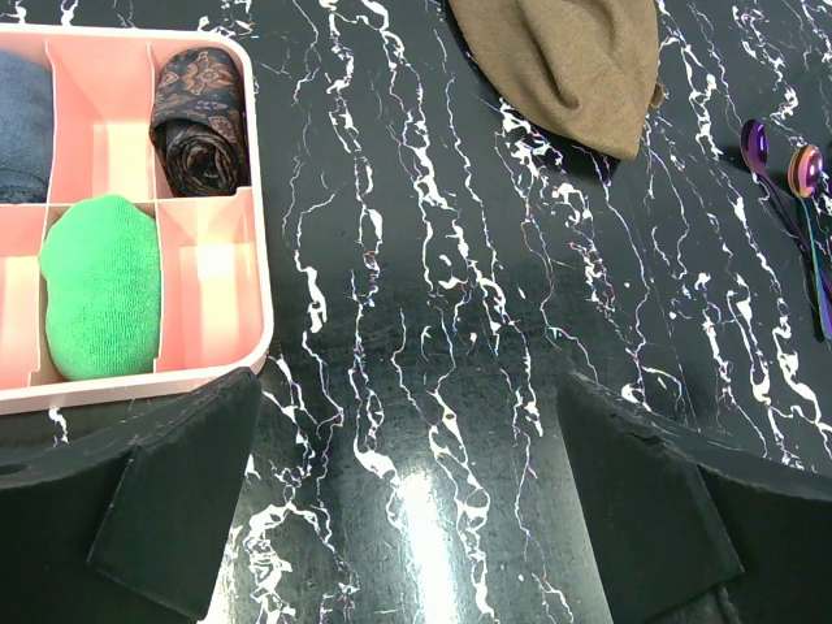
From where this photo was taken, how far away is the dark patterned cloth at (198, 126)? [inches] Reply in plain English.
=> It's about 12.5 in away.
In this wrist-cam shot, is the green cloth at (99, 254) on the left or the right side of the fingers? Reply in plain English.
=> I'm going with left.
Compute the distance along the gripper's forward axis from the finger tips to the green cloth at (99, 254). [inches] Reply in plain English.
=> 4.9 in ahead.
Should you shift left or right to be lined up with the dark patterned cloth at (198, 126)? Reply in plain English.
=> The answer is left.
